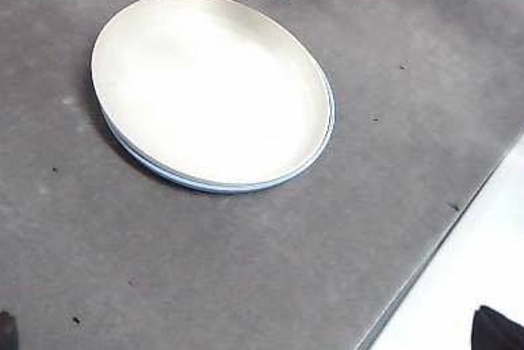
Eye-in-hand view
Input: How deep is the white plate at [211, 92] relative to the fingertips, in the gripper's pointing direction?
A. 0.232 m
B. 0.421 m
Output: B.
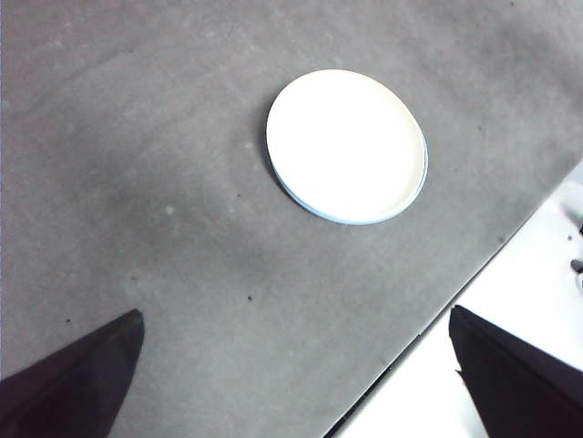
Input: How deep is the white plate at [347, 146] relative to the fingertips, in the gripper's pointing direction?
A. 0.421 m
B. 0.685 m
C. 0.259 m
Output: A.
